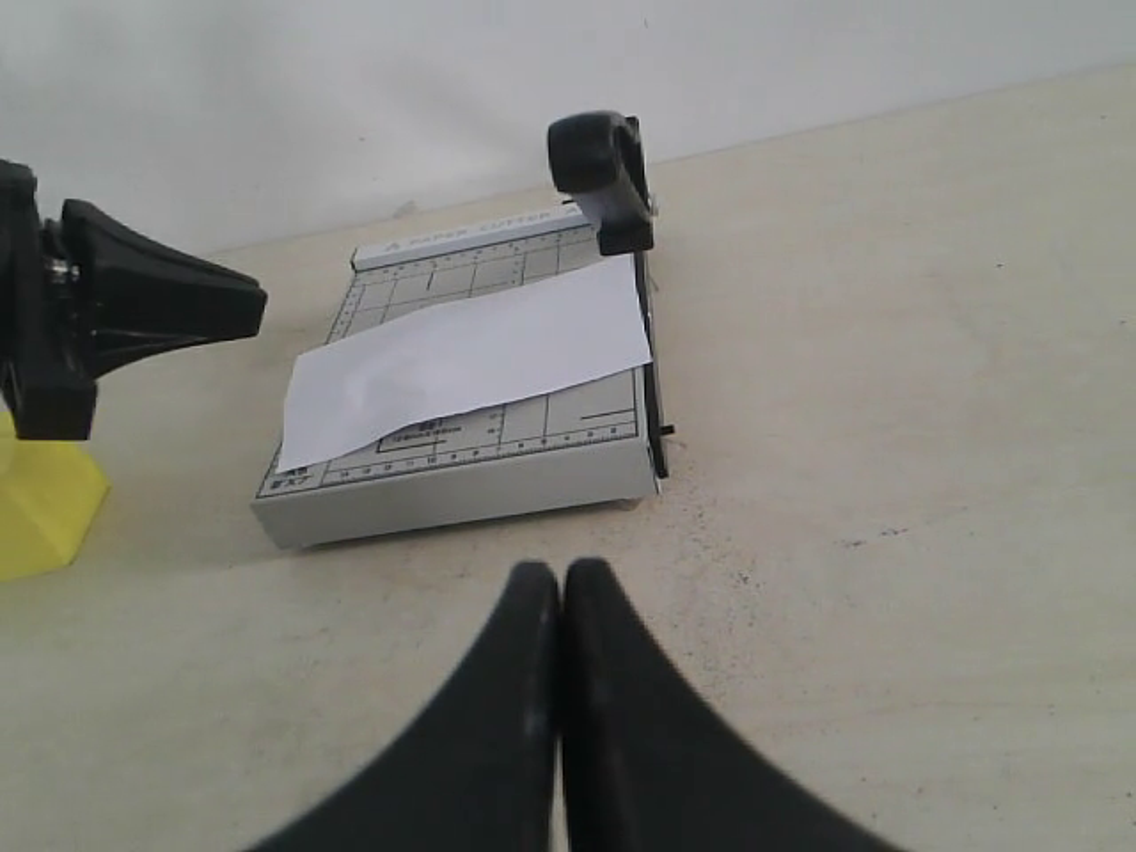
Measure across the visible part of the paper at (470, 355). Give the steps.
Real span ~ 18.3 cm
Edges: (284, 412), (638, 305)
Span in pixels = sqrt((638 - 284)**2 + (412 - 305)**2) = 370 px
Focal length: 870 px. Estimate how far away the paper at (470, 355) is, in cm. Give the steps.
Depth = focal length * real span / span in pixels = 870 * 18.3 / 370 = 43.0 cm
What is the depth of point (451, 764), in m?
0.07
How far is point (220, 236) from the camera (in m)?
0.73
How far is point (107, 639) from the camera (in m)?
0.40
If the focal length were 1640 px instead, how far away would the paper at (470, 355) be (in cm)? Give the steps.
Depth = focal length * real span / span in pixels = 1640 * 18.3 / 370 = 81.1 cm
